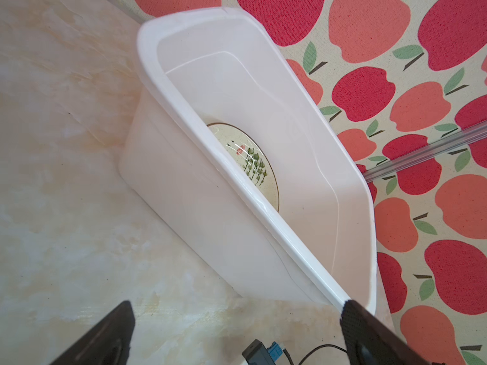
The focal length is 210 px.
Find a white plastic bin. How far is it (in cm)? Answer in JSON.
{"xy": [216, 73], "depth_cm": 32.4}
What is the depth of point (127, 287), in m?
0.243
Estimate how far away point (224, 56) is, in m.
0.307
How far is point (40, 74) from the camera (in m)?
0.262
